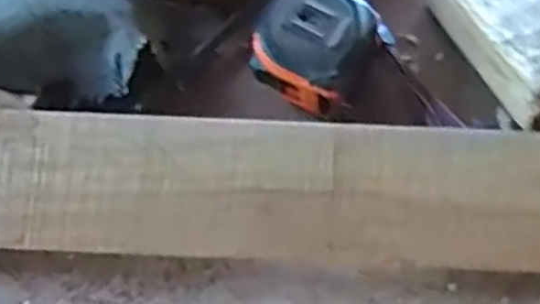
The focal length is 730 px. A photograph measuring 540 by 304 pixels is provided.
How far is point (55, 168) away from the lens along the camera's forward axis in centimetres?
34.3

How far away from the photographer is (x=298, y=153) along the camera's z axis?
1.093ft

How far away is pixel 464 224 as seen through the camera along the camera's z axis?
321 mm

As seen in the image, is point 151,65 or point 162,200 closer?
point 162,200

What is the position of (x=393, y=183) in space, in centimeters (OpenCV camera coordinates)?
(5.5, 1.4, 32.2)

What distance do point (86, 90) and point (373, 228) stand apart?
0.599 feet

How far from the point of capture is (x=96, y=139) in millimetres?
341

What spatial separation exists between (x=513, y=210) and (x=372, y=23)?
0.126 m

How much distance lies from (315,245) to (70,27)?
0.177 m

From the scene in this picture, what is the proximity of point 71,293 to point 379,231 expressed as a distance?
145mm

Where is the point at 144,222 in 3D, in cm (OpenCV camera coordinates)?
(-5.6, 3.1, 33.9)

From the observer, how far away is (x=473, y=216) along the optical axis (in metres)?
0.321

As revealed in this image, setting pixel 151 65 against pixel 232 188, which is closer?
pixel 232 188

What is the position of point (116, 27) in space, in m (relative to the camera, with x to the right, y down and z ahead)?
(-0.081, -0.067, 0.394)

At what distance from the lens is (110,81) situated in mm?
402

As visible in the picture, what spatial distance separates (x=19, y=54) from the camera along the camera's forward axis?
392 millimetres

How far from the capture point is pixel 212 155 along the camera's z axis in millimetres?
339

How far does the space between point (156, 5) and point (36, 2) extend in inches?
2.59

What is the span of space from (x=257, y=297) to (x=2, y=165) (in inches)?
5.18

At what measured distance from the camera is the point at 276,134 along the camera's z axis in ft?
1.103
